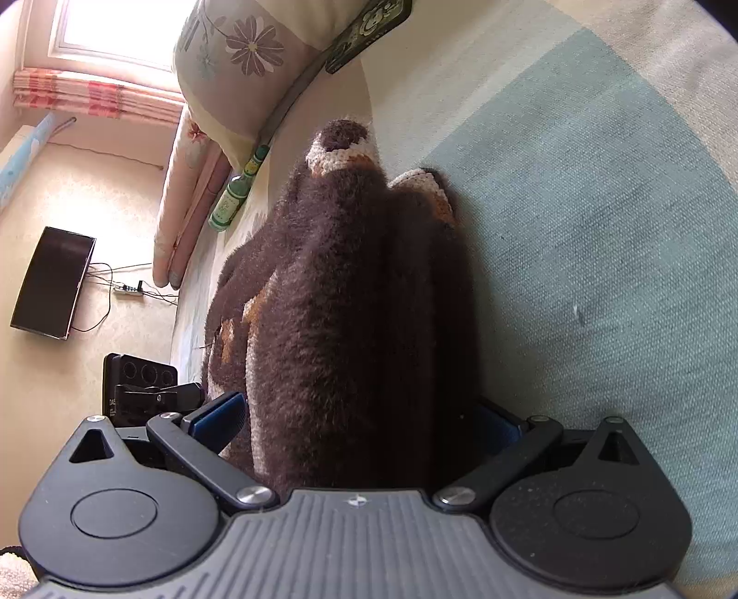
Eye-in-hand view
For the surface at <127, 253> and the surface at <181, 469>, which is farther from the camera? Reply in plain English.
Looking at the surface at <127, 253> and the surface at <181, 469>, the one further back is the surface at <127, 253>.

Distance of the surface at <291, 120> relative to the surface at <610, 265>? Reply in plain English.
The distance of the surface at <610, 265> from the surface at <291, 120> is about 0.522 m.

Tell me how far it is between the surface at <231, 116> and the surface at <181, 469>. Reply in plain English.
Between the surface at <231, 116> and the surface at <181, 469>, the distance is 0.620 m.

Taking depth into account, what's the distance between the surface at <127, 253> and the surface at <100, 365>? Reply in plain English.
Measured in 3D, the distance from the surface at <127, 253> to the surface at <100, 365> is 0.790 m.

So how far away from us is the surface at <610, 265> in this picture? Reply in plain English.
The range from the camera to the surface at <610, 265> is 0.094 m.

